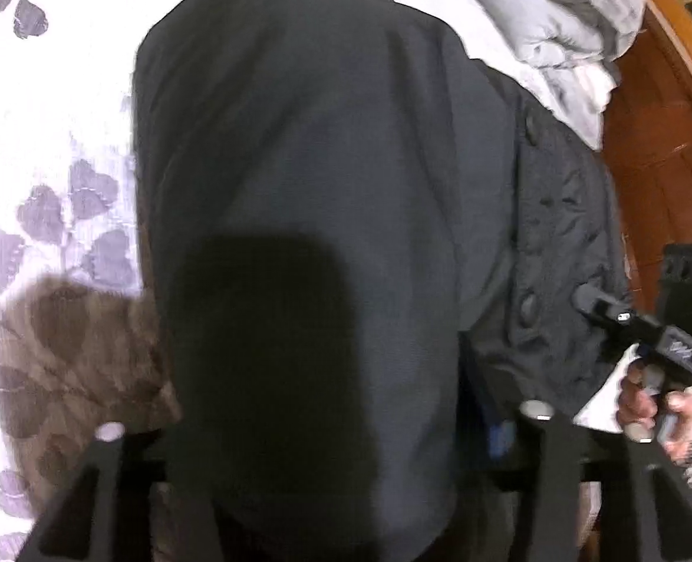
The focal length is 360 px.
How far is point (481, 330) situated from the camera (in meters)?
0.143

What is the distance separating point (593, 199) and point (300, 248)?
0.706ft

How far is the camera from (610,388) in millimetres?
509

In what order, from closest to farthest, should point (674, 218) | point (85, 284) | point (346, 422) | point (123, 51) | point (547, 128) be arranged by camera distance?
1. point (346, 422)
2. point (85, 284)
3. point (123, 51)
4. point (547, 128)
5. point (674, 218)

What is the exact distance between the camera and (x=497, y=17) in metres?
0.624

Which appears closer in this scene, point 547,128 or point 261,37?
point 261,37

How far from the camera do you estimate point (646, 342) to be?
0.161 meters

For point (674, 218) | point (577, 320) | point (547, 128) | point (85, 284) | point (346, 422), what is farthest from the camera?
point (674, 218)

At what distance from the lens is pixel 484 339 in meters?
0.144

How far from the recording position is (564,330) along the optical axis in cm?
17.4

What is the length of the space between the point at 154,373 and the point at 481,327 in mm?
127

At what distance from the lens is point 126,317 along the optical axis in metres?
0.106

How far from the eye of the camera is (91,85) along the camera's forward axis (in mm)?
107

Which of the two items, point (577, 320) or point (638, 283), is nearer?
point (577, 320)

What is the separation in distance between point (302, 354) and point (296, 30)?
7.5cm

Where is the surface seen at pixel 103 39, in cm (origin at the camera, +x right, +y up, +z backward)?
(-11.8, 10.8, -11.2)

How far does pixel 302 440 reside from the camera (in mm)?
61

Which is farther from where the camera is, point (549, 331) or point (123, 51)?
point (549, 331)

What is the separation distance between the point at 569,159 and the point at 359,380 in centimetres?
18.5

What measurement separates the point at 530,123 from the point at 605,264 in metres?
0.134

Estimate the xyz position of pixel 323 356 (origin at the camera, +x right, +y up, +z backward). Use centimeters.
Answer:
(-0.4, -1.4, -6.5)

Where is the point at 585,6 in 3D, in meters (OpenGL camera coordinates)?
(0.619, 0.718, -0.581)
